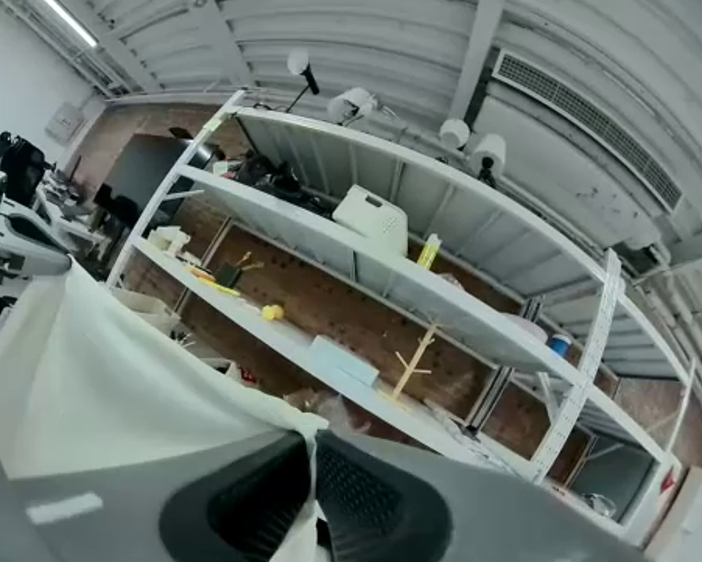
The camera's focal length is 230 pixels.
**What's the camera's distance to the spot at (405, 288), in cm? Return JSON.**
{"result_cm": 93}

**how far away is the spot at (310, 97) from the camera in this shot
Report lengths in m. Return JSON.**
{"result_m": 1.64}

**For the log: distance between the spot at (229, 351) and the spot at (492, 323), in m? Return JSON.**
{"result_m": 1.41}

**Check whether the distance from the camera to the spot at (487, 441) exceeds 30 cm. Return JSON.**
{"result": true}

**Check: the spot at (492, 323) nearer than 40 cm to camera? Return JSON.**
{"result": false}

